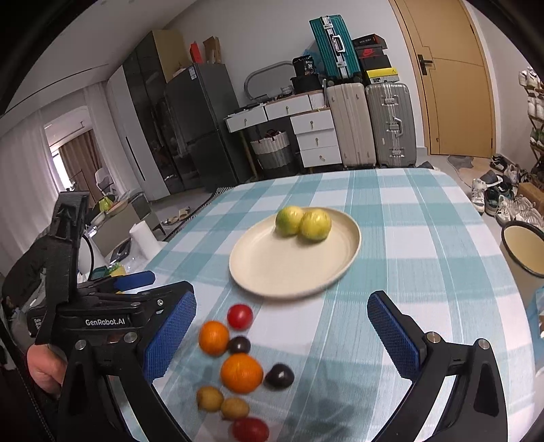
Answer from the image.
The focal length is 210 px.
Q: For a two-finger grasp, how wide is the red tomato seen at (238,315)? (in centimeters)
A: 3.2 centimeters.
